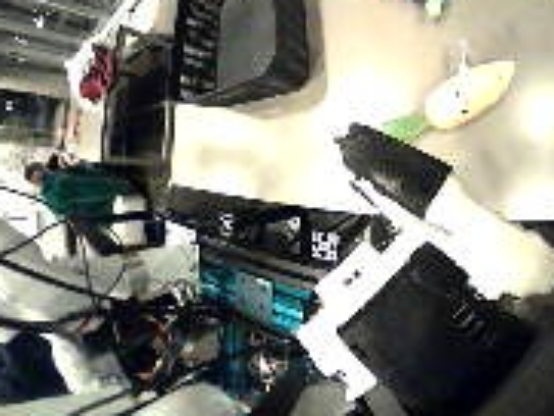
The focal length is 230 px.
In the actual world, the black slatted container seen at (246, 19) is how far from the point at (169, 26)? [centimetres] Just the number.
174.9
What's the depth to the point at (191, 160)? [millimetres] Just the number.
628
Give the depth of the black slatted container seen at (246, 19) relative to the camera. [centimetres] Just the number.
44.6
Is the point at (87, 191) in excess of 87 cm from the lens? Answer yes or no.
Yes.
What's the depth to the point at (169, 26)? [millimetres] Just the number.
1485
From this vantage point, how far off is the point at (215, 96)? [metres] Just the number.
0.377
